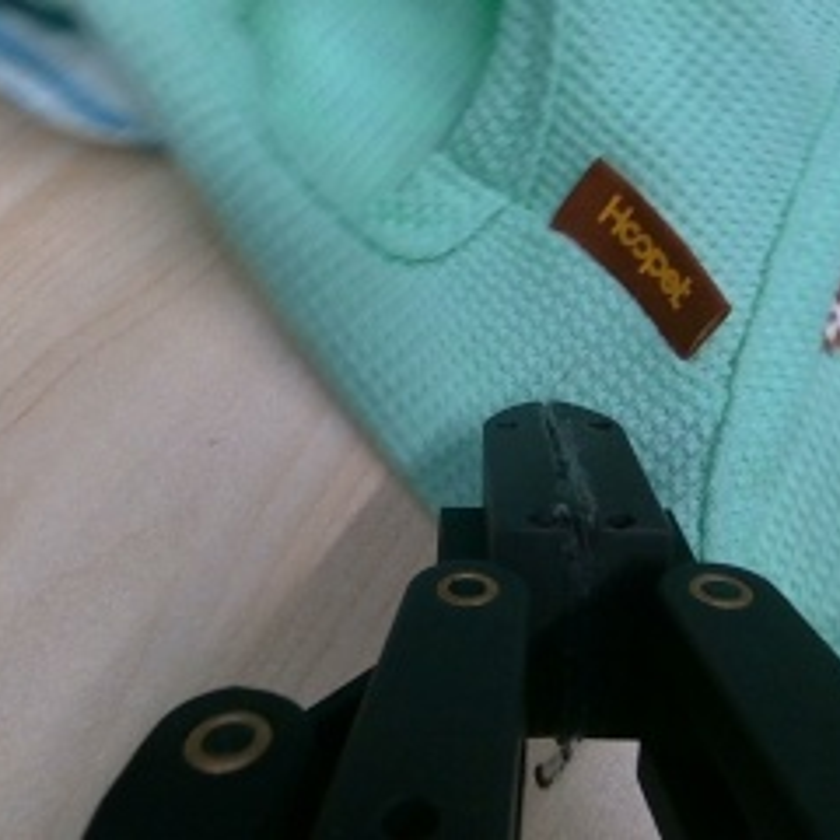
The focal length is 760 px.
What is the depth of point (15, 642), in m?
0.103
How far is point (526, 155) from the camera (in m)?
0.104
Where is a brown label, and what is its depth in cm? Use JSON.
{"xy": [607, 218], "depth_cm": 10.1}
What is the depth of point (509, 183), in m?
0.106
